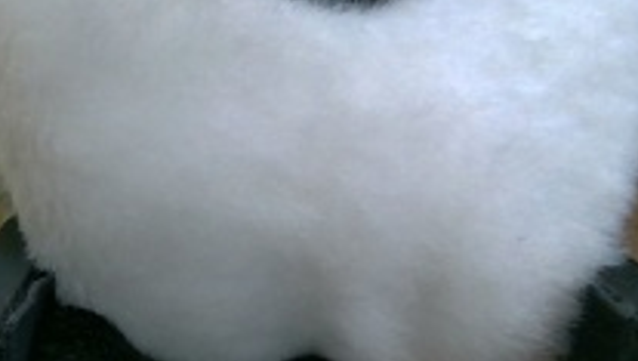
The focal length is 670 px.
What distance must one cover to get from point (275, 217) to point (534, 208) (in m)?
0.025

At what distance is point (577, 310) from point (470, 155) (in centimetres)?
2.3

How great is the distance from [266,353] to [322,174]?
0.069 ft

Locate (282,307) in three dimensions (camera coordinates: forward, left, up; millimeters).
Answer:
(67, 4, -13)

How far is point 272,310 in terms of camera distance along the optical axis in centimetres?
6.7

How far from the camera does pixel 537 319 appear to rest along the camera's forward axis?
7.2 centimetres

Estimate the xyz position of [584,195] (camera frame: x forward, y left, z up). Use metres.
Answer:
(0.071, -0.026, -0.002)

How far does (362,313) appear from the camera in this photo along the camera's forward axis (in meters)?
0.068

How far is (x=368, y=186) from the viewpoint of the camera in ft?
0.206

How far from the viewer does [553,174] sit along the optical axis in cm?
6.9

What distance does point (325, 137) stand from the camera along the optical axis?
0.203 ft

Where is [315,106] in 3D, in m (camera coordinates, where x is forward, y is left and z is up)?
(0.061, 0.001, 0.007)

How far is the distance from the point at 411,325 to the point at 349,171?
0.72 inches

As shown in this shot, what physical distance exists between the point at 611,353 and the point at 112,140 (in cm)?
5.4

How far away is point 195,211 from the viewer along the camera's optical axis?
2.46 inches

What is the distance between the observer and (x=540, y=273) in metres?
0.070

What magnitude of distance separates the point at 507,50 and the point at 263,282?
0.031 m

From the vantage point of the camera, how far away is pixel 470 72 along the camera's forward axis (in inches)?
2.56
